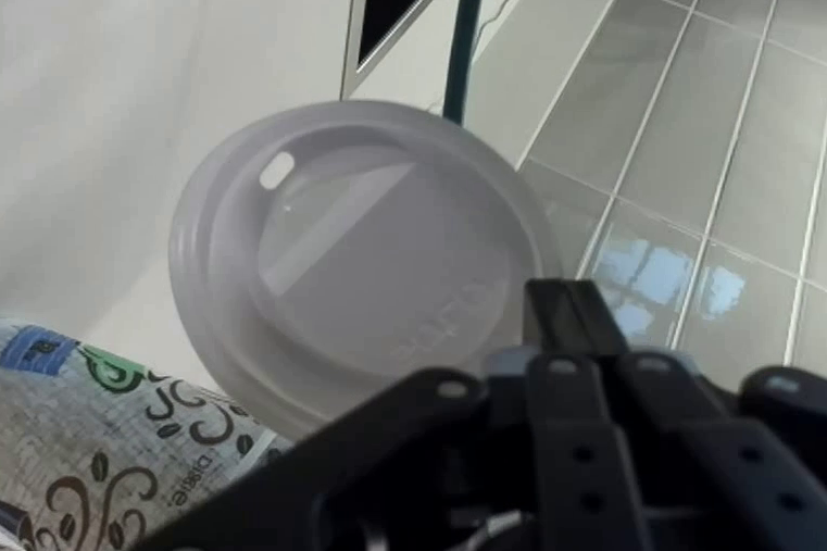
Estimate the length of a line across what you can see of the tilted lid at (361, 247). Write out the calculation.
Actual size ≈ 8.8 cm
Endpoints: (179, 317), (526, 184)
Apparent size = sqrt((526 - 179)^2 + (317 - 184)^2) = 372 px
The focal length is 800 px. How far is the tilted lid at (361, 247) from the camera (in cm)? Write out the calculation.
Depth = focal length * actual size / apparent size = 800 * 8.8 / 372 = 18.9 cm
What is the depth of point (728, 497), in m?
0.09
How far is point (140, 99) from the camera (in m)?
0.31
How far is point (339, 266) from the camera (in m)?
0.19
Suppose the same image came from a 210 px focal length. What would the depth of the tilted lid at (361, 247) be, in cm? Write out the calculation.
Depth = focal length * actual size / apparent size = 210 * 8.8 / 372 = 5.0 cm
